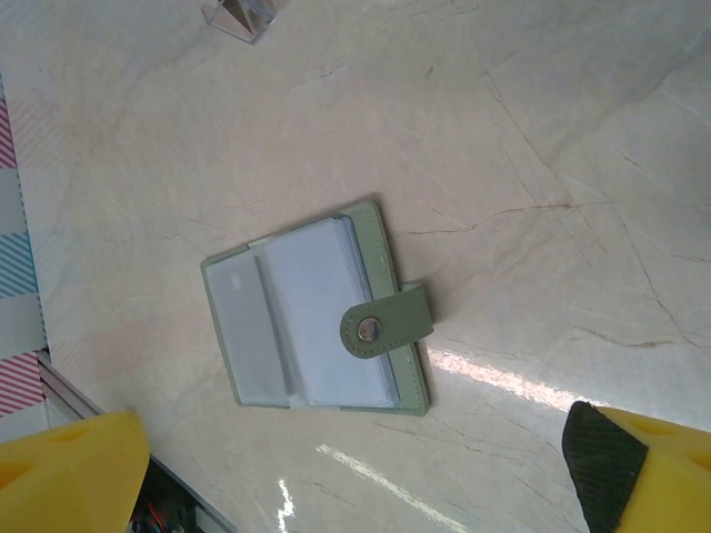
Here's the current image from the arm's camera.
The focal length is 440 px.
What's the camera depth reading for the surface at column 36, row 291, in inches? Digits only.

24.4

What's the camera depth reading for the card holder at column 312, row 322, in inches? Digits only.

9.4

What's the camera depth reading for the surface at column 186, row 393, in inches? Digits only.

14.3

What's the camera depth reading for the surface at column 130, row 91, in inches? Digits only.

12.9

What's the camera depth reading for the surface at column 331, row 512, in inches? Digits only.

10.7

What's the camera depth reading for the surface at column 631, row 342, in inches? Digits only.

5.8

